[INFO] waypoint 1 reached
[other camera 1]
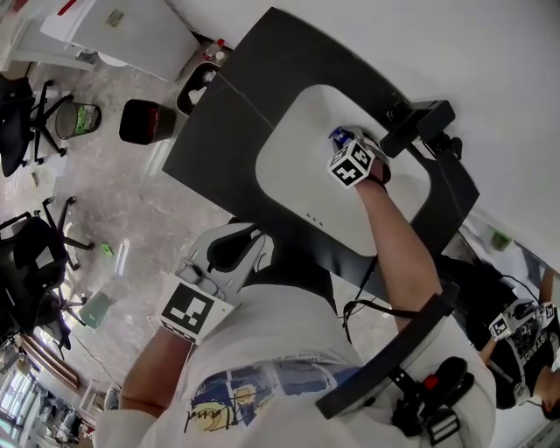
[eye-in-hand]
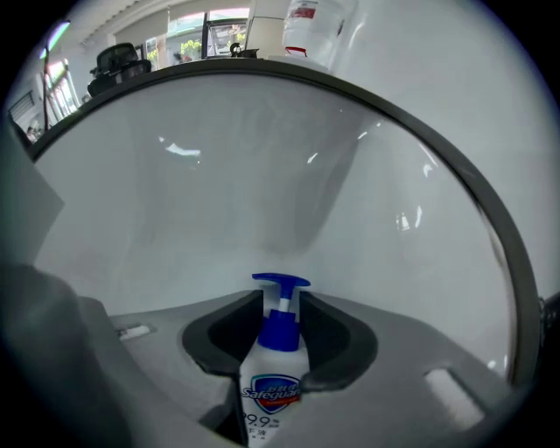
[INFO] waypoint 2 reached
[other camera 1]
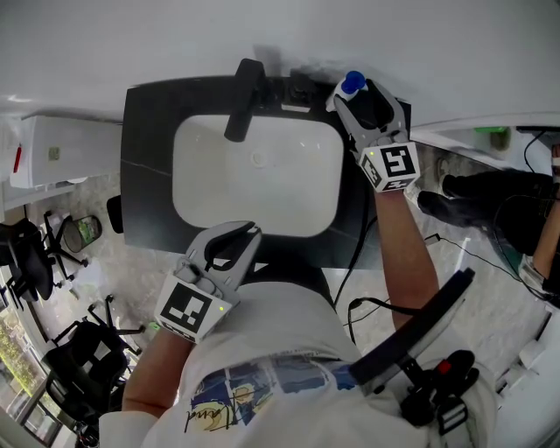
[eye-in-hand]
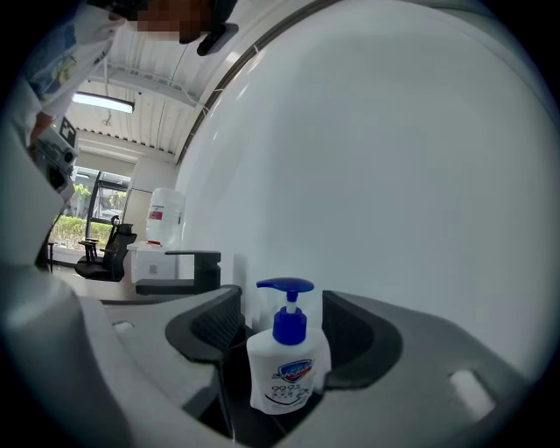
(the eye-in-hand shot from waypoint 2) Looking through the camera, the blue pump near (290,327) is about 10.2 cm away.
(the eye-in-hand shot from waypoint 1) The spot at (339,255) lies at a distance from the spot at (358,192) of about 4.9 cm.
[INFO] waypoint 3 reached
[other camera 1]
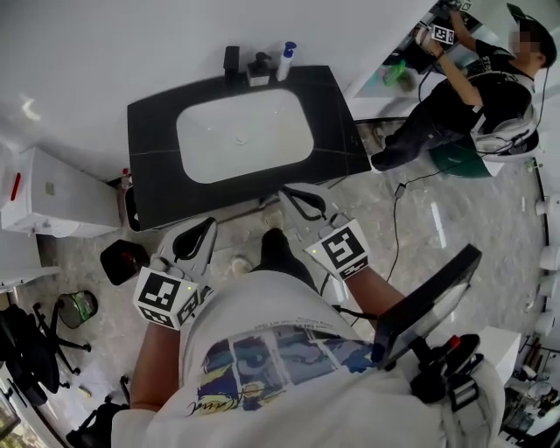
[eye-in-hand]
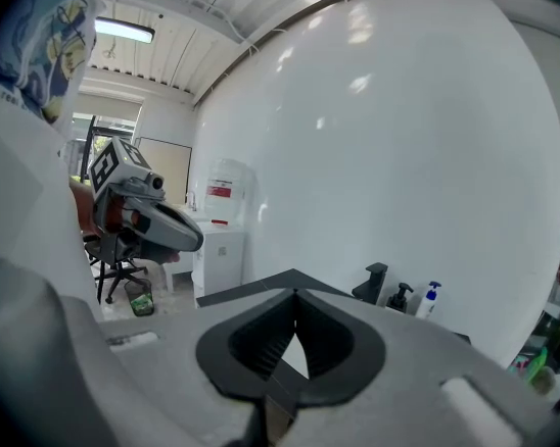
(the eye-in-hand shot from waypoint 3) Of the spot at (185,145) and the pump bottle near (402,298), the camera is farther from the spot at (185,145).
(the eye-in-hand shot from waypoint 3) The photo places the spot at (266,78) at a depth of 96.7 cm.
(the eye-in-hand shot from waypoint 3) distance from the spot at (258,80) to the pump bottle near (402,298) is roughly 173.9 cm
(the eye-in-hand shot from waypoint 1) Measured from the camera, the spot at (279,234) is 9.8 cm away.
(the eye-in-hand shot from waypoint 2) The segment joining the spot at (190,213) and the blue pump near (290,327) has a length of 77.0 cm.
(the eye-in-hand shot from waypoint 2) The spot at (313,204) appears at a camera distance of 15.8 cm.
